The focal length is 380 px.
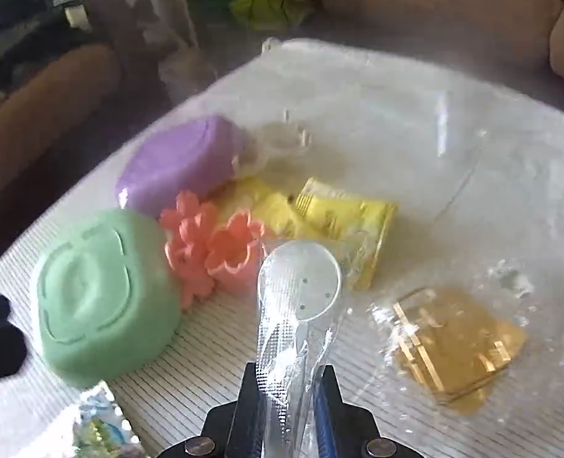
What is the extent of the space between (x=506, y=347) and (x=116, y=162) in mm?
409

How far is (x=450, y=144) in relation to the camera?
0.316 m

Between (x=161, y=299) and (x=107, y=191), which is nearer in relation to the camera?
(x=161, y=299)

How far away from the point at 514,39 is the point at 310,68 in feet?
1.832

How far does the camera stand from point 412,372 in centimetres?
19.5

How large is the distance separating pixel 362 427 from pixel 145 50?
0.958 meters

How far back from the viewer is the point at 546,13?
633 mm

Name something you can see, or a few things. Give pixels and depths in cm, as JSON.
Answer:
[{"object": "worktop", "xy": [543, 172], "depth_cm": 27.6}, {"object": "green bowl", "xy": [105, 290], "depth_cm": 23.0}, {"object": "flower moulds", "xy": [213, 246], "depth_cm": 25.2}, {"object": "amber packet", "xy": [457, 345], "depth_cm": 19.6}, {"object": "yellow sachets", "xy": [346, 222], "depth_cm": 24.9}, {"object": "plastic-wrapped spoon", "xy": [296, 296], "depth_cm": 13.7}]

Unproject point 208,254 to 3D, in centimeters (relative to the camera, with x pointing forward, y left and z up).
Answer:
(25.3, 4.9, -1.7)

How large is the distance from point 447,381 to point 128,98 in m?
0.900

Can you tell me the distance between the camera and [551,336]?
0.188 metres

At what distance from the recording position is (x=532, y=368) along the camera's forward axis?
0.584 ft

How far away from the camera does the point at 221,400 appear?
8.03 inches

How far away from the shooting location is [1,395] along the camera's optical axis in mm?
225

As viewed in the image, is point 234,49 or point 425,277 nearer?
point 425,277

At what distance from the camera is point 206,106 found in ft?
1.411

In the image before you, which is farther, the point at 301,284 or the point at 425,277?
the point at 425,277

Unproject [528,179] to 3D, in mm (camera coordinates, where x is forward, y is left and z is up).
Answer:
(275, -209, 48)
